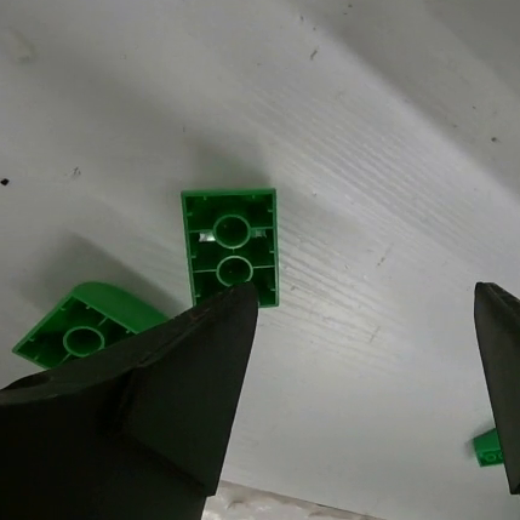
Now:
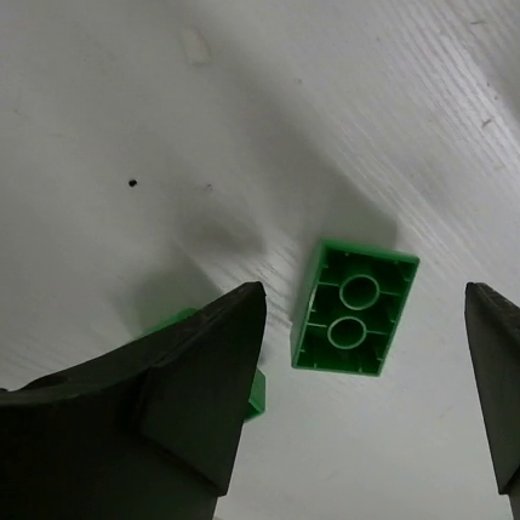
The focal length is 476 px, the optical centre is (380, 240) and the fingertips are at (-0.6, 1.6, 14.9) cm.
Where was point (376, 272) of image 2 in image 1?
[242, 210]
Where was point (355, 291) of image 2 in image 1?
[230, 232]
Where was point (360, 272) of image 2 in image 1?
[227, 212]
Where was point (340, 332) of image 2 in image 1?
[227, 272]
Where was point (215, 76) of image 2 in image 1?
[45, 66]
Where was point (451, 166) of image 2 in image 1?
[294, 102]
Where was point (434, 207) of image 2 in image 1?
[292, 144]
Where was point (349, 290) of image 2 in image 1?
[223, 231]
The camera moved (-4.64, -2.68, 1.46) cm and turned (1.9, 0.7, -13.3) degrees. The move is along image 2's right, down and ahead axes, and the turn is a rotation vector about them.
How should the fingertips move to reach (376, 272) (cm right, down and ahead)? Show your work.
Same point in image 1: (242, 210)
Lens distortion: small
Corrected for the turn = (242, 210) rotated by (-1.9, -0.7, 13.3) degrees = (245, 194)
Disparity in x = 245 - 376 = -131 px
Pixels from centre = 245 - 380 = -135 px
Depth = (focal length * move right - pixels from centre * move ahead) / disparity = (476 * (-4.64) - (-135) * 1.46) / (-131) = (-2208.64 - (-197.1)) / (-131) = -2011.54 / (-131) = 15.4 cm
Right of the camera = (x - centre x) * depth / focal length = (376 - 380) * 15.4 / 476 = -0.1 cm
Down from the camera = (y - centre y) * depth / focal length = (272 - 240) * 15.4 / 476 = 1.0 cm
Offset = (right, down, depth) - fingertips = (-0.1, 1.0, 15.4) - (-0.6, 1.6, 14.9) = (0.5, -0.6, 0.5) cm
Between the fingers? maybe
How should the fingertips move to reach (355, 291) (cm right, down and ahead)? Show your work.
Same point in image 1: (230, 232)
Lens distortion: small
Corrected for the turn = (230, 232) rotated by (-1.9, -0.7, 13.3) degrees = (228, 213)
Disparity in x = 228 - 355 = -127 px
Pixels from centre = 228 - 380 = -152 px
Depth = (focal length * move right - pixels from centre * move ahead) / disparity = (476 * (-4.64) - (-152) * 1.46) / (-127) = (-2208.64 - (-221.92)) / (-127) = -1986.72 / (-127) = 15.6 cm
Right of the camera = (x - centre x) * depth / focal length = (355 - 380) * 15.6 / 476 = -0.8 cm
Down from the camera = (y - centre y) * depth / focal length = (291 - 240) * 15.6 / 476 = 1.7 cm
Offset = (right, down, depth) - fingertips = (-0.8, 1.7, 15.6) - (-0.6, 1.6, 14.9) = (-0.2, 0.1, 0.7) cm
Between the fingers? yes
